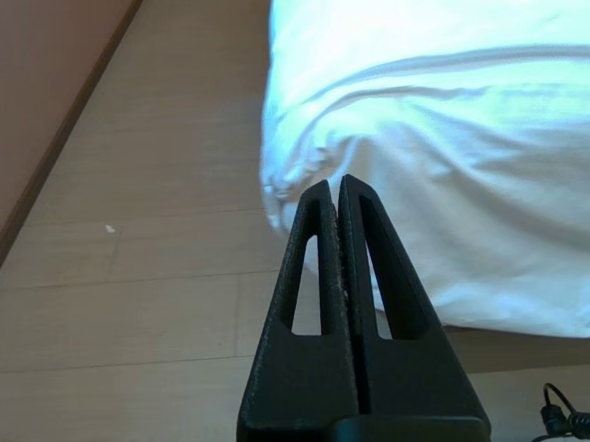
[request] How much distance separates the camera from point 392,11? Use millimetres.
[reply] 528
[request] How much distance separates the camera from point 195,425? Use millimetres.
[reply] 799
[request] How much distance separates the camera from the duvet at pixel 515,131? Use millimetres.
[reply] 428
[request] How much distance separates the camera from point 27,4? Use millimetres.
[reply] 1279
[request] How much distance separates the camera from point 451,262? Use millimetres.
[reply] 503
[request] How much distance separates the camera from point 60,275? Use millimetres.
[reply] 1057
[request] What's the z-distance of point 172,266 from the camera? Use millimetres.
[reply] 1046
